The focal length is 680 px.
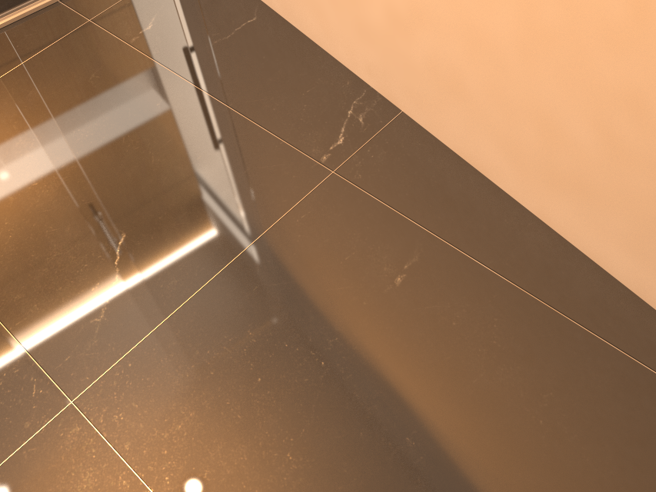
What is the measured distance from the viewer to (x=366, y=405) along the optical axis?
65.4 inches

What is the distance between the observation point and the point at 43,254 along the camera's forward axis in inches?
79.8

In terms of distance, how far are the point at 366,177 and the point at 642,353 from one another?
2.95 ft

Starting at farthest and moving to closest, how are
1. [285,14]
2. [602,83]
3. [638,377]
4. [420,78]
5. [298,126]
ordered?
[285,14]
[298,126]
[420,78]
[638,377]
[602,83]

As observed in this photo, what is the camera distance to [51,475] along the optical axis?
5.33 ft

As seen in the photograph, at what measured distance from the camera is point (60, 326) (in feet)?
6.14

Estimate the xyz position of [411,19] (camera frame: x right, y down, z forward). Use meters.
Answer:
(0.23, -0.64, 1.92)

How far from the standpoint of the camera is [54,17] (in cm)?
275

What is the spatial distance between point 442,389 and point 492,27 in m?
0.89

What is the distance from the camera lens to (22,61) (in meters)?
2.60

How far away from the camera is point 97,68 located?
2529 millimetres

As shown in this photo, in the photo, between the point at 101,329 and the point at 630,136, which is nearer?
the point at 630,136

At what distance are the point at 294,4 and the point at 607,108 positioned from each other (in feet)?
4.38

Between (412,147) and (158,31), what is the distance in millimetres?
1169

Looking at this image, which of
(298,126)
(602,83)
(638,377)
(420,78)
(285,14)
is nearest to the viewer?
(602,83)

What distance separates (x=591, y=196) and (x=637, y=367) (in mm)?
426

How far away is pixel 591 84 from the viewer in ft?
4.94

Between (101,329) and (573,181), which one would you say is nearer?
(573,181)

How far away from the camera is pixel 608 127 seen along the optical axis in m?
1.53

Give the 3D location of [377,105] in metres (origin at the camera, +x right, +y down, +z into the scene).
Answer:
(0.17, -0.47, 2.27)

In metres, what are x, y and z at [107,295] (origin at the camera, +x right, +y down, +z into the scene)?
(-0.63, 0.14, 1.92)

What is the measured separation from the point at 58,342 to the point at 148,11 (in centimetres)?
149
